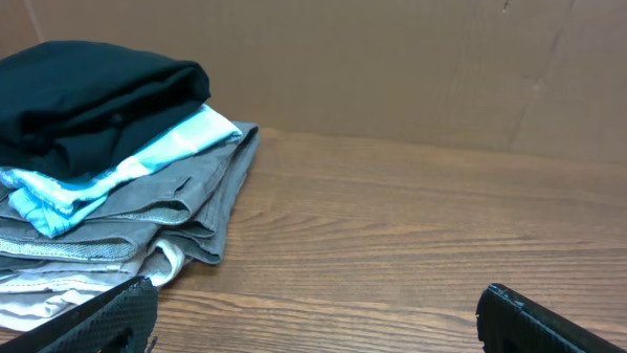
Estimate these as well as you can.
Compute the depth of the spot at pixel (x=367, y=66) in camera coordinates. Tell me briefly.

Looks like 55.0 cm.

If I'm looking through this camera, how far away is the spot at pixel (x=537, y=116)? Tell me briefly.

About 59.1 cm from the camera.

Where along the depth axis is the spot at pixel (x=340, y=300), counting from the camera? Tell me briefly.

Estimated at 30.3 cm.

